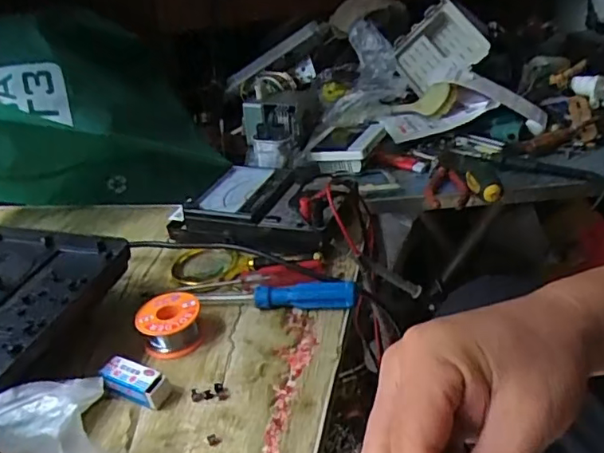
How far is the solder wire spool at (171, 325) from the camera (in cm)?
47.2
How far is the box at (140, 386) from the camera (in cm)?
42.3
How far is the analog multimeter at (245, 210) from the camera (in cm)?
61.5
